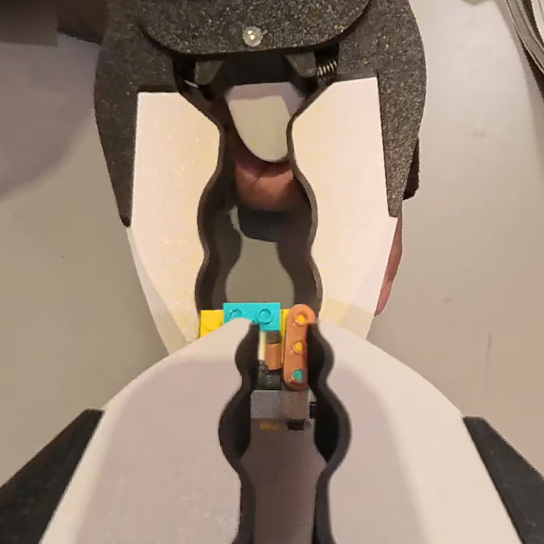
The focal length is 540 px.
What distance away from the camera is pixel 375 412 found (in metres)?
0.093

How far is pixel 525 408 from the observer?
22.0cm

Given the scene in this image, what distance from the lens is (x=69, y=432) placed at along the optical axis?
3.45 inches

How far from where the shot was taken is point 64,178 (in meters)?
0.284

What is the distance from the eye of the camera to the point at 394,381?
0.102 metres

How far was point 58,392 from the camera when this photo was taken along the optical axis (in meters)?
0.227

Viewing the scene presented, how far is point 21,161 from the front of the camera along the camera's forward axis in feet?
0.949

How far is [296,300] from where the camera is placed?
248mm

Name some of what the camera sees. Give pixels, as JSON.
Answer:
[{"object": "tiny brown plate", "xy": [297, 346]}]

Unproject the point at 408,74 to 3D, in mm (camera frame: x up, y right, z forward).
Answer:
(54, 40, 167)
